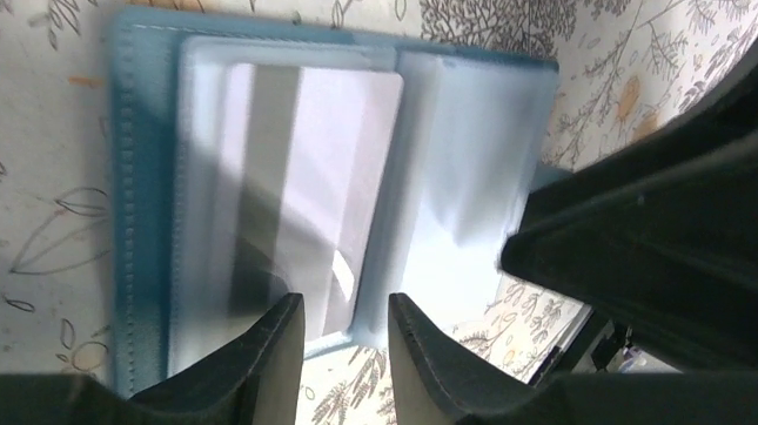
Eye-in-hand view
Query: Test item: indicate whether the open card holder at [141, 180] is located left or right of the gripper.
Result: Confirmed: left.
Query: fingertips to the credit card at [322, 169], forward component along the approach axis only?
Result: 19 millimetres forward.
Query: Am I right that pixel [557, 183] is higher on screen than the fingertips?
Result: Yes.
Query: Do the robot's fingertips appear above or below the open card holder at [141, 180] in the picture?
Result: In the picture, the robot's fingertips are below the open card holder at [141, 180].
